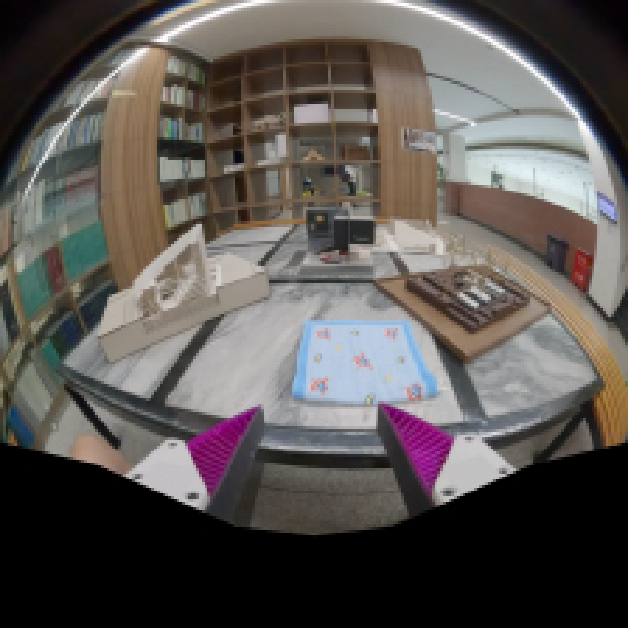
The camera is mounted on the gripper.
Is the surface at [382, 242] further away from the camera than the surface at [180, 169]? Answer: No
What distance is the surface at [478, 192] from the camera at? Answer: 4.81 m
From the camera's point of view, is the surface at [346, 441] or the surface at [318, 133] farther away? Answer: The surface at [318, 133]
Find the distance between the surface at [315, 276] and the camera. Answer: 0.87 m
